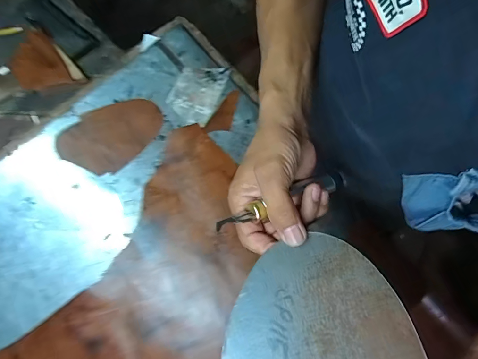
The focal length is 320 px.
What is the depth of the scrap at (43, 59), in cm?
52.7
